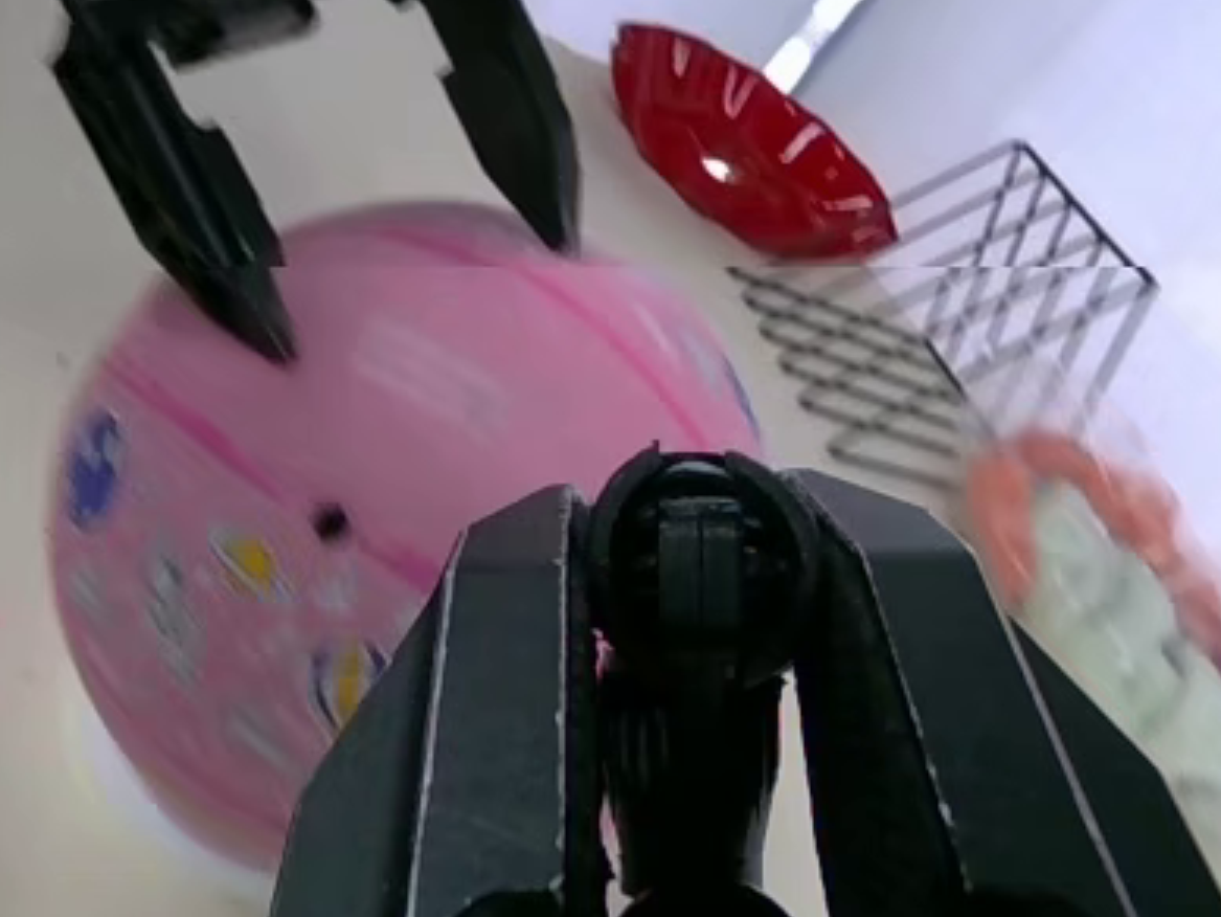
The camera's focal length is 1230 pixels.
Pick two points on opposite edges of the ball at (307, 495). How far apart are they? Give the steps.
Real size ≈ 14.8 cm
Opposite edges: (86, 687), (578, 262)
Size in pixels = √((578 - 86)² + (687 - 262)²) = 650 px
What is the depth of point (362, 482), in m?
0.246
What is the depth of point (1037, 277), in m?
0.879
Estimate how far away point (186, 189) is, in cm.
24.2
